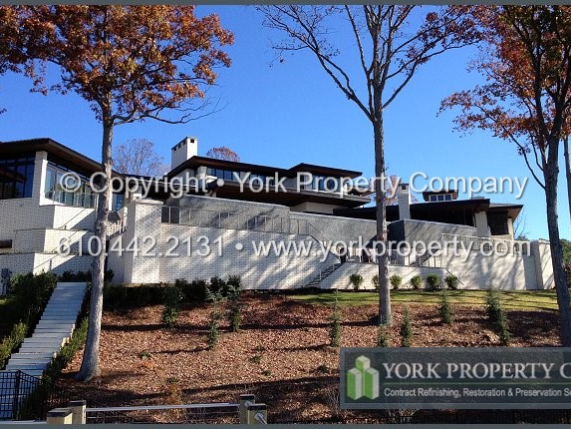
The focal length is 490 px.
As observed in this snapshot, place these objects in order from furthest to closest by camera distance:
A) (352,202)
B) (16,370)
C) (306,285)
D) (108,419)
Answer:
(352,202), (306,285), (16,370), (108,419)

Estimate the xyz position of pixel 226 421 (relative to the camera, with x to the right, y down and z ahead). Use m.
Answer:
(-1.19, 4.20, 9.97)

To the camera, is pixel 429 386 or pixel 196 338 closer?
pixel 429 386

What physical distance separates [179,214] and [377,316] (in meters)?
9.36

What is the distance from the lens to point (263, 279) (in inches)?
850

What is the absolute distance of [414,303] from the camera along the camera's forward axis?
18682 millimetres

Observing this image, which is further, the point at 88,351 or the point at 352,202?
the point at 352,202

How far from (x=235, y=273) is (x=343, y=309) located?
5.60 m

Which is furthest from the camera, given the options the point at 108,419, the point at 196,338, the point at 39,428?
the point at 196,338

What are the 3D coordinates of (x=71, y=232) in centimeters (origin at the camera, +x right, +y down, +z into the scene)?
(-1057, 91, 2434)

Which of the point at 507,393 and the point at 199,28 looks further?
the point at 199,28

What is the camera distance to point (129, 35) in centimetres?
1451

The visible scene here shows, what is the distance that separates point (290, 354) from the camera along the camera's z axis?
13.5 meters

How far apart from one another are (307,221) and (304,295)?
5567mm

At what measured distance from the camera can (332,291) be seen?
21.7 meters

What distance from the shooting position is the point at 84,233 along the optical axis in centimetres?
2477

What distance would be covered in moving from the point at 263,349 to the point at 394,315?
17.5 feet

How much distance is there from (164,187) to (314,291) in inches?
557

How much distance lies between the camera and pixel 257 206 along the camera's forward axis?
2343 centimetres

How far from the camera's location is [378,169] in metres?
17.1

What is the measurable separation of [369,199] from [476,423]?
33069 millimetres

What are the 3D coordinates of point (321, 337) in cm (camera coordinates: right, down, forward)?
(108, 371, 1473)

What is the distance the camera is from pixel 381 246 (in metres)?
16.5
